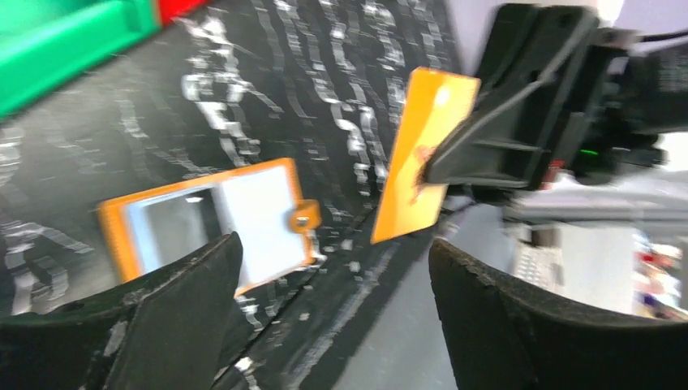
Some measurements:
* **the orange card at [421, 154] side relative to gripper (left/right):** Right.
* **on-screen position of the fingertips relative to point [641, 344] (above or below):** Above.
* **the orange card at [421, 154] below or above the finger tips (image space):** Above.
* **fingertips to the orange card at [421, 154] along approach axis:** 5 centimetres.
